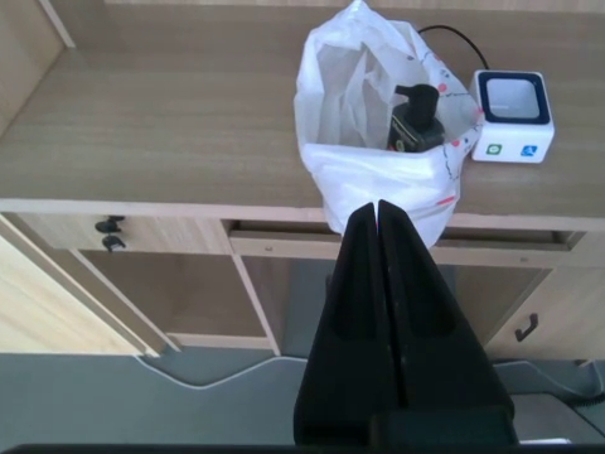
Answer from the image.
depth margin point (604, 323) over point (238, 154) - 0.203 metres
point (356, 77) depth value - 0.655 metres
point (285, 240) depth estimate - 0.640 metres
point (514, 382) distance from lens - 1.070 metres
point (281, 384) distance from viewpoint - 1.130 metres
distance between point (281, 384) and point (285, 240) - 0.634 metres
